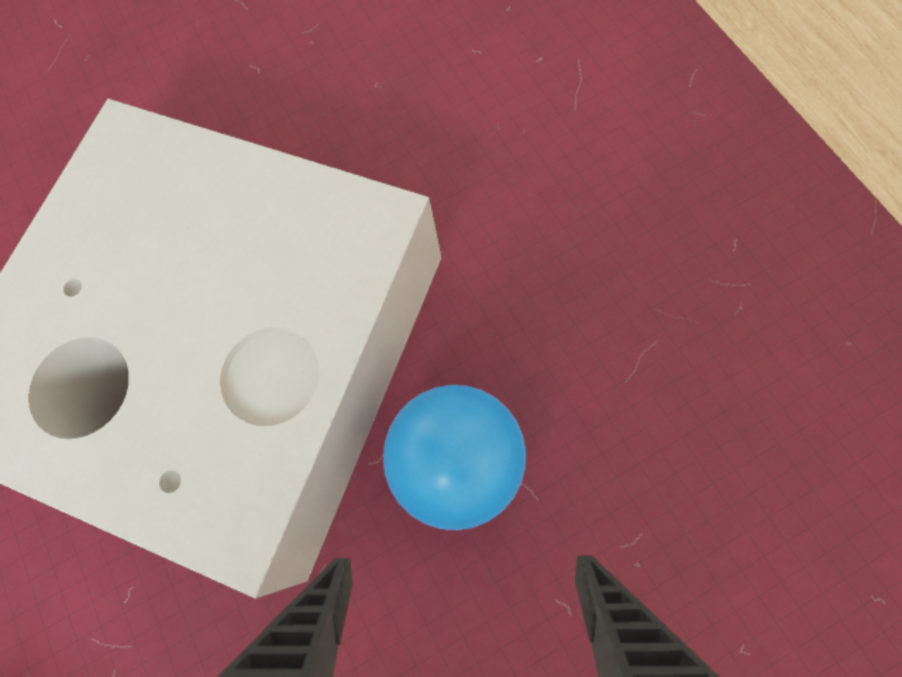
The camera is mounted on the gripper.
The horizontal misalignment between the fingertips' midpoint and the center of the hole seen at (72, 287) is 18.8 cm.
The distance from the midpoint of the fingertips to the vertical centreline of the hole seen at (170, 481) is 11.0 cm.
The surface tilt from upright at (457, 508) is 42°.
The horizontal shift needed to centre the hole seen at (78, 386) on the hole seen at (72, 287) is 4.2 cm.
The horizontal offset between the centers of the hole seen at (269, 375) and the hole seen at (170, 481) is 5.1 cm.
